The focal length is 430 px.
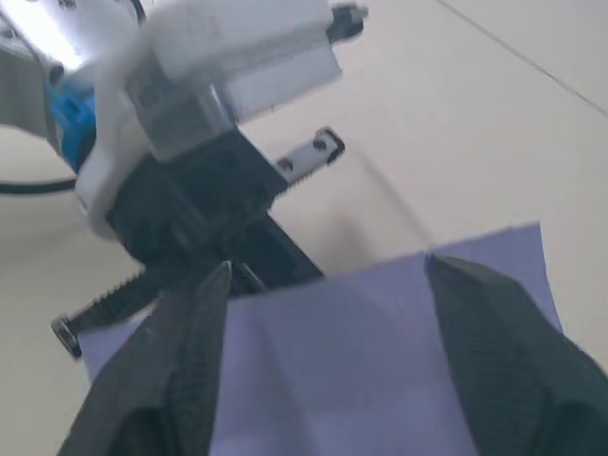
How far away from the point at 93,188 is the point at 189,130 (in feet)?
0.171

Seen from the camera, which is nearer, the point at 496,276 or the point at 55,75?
the point at 496,276

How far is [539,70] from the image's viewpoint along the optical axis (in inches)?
12.95

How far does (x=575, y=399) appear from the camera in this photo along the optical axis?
0.059 meters

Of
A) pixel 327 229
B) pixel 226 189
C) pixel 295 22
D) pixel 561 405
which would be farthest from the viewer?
pixel 327 229

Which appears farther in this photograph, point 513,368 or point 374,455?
point 374,455

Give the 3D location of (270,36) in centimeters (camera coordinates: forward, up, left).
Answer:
(8.3, 3.7, 0.6)

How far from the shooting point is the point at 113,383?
6.1 centimetres

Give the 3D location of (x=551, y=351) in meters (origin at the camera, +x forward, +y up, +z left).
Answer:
(0.064, -0.018, -0.037)

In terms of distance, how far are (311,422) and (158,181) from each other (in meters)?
0.075

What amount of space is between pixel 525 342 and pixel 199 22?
2.97 inches

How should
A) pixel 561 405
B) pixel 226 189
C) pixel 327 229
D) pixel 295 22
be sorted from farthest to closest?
pixel 327 229
pixel 226 189
pixel 295 22
pixel 561 405

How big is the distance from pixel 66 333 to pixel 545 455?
11.6cm

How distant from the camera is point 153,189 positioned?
120mm

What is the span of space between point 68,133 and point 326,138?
8.4 cm

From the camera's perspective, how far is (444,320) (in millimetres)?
95

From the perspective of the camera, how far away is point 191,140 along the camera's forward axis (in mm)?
92

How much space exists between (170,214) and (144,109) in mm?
38

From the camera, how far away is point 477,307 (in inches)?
3.00

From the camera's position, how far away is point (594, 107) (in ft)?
0.974

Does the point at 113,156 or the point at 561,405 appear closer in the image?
the point at 561,405

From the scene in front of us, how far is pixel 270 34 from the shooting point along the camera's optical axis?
83 millimetres

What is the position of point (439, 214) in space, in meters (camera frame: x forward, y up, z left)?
(0.223, 0.007, -0.069)
